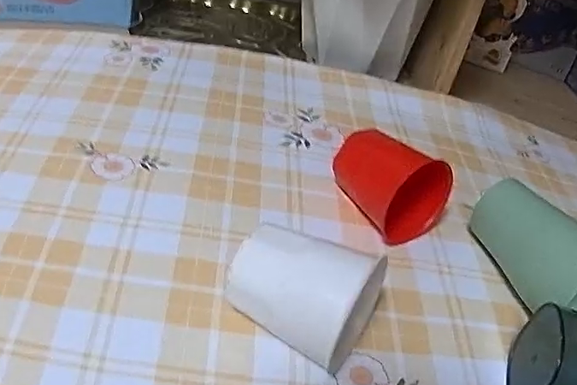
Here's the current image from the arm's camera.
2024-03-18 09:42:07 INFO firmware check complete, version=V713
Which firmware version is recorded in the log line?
The recorded firmware version is V713.

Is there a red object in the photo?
Yes, a red object is visible.

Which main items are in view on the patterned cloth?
Red, white, pale green and dark translucent cup-shaped items.

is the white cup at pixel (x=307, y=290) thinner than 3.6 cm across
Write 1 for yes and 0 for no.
0

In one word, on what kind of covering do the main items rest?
Tablecloth.

